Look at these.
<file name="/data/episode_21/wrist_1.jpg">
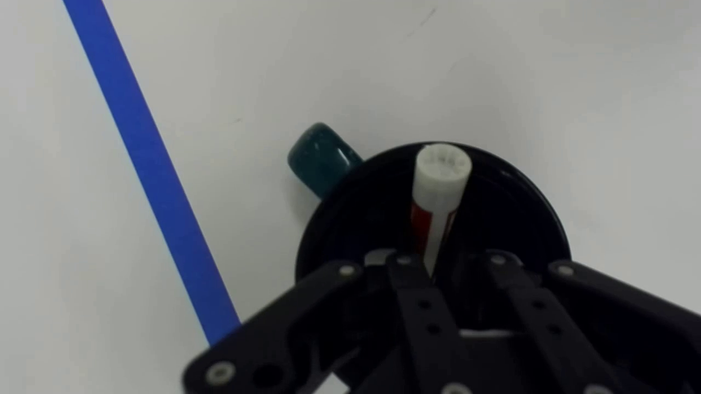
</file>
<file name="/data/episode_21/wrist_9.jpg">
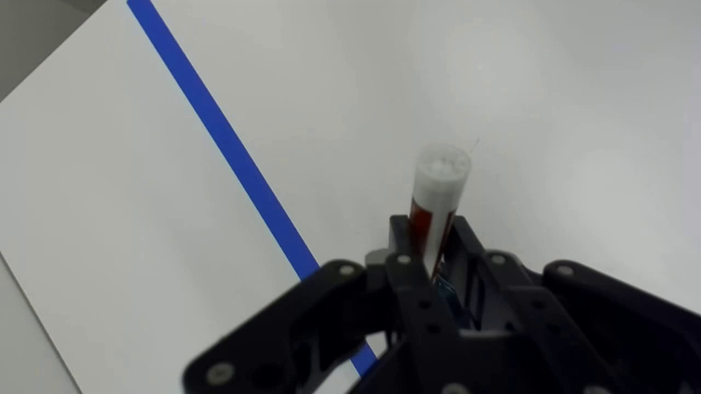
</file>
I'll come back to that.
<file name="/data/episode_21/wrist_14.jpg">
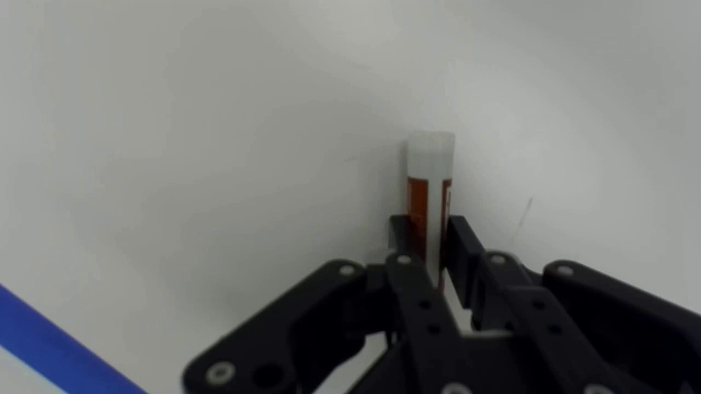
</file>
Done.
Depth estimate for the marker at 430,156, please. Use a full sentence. The depth of the marker at 430,156 is 15.7 cm.
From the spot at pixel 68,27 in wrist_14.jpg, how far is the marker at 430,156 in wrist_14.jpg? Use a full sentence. distance from the spot at pixel 68,27 in wrist_14.jpg to the marker at 430,156 in wrist_14.jpg is roughly 15.7 cm
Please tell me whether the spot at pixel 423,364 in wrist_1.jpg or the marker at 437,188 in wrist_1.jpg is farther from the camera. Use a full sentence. Between the spot at pixel 423,364 in wrist_1.jpg and the marker at 437,188 in wrist_1.jpg, the more distant from the lens is the marker at 437,188 in wrist_1.jpg.
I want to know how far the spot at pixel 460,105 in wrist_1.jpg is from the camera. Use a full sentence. The spot at pixel 460,105 in wrist_1.jpg is at a depth of 24.2 cm.
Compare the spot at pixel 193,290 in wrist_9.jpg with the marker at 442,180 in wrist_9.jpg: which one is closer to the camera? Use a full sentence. In the depth comparison of the spot at pixel 193,290 in wrist_9.jpg and the marker at 442,180 in wrist_9.jpg, the closer one is the marker at 442,180 in wrist_9.jpg.
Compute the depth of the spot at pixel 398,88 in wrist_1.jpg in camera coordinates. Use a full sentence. From the look of it, the spot at pixel 398,88 in wrist_1.jpg is 24.4 cm from the camera.
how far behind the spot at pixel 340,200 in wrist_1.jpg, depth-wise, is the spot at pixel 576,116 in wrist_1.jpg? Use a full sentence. The distance from the camera to the spot at pixel 576,116 in wrist_1.jpg minus the distance to the spot at pixel 340,200 in wrist_1.jpg comes out to 6.1 cm.
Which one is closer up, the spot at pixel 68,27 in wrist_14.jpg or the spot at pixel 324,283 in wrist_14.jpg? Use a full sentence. Comparing the spot at pixel 68,27 in wrist_14.jpg and the spot at pixel 324,283 in wrist_14.jpg, the smaller distance from the camera belongs to the spot at pixel 324,283 in wrist_14.jpg.
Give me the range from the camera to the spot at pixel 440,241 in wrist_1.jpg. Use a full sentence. The spot at pixel 440,241 in wrist_1.jpg is at a depth of 15.0 cm.
